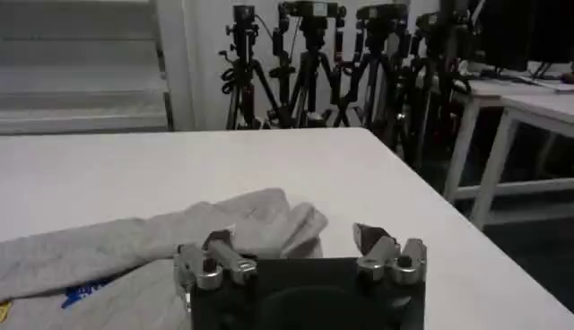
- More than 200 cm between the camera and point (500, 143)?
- no
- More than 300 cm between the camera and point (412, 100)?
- no
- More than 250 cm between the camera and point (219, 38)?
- no
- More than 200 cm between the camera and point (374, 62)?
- no
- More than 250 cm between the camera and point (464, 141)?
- no
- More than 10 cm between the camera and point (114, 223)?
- yes
